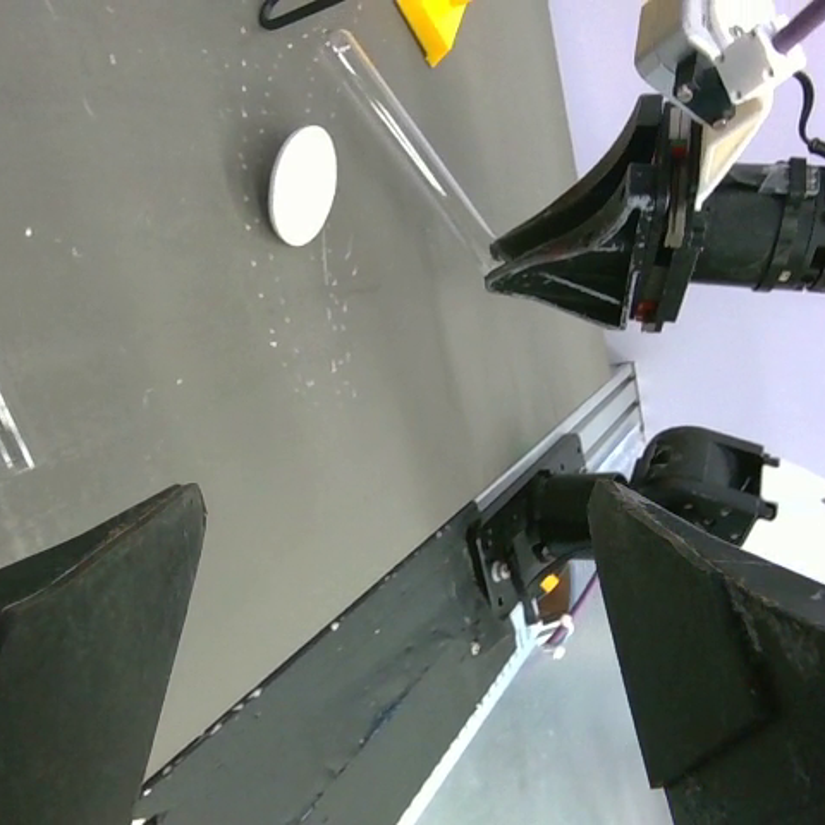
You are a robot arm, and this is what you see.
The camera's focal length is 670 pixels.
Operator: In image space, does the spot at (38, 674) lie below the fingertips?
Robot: yes
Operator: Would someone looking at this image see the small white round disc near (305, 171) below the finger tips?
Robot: no
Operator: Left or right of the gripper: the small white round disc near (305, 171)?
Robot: left
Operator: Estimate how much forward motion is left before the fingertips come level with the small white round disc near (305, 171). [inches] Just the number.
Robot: 7.7
